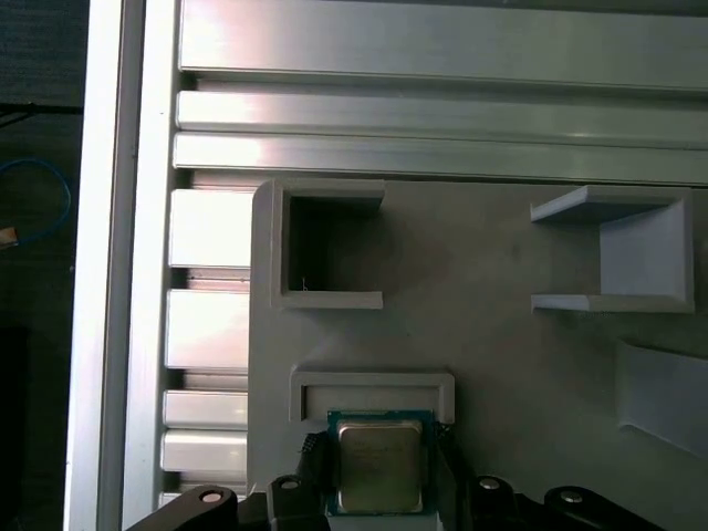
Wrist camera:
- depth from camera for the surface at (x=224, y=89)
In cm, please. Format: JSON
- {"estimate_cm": 18.0}
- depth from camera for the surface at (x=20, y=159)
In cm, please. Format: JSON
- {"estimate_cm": 103.0}
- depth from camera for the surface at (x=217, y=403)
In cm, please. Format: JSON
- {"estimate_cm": 17.2}
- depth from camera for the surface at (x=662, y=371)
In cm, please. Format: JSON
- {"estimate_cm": 14.7}
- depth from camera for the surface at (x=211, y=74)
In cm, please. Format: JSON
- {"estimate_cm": 17.8}
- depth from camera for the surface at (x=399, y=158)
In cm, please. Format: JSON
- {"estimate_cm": 17.5}
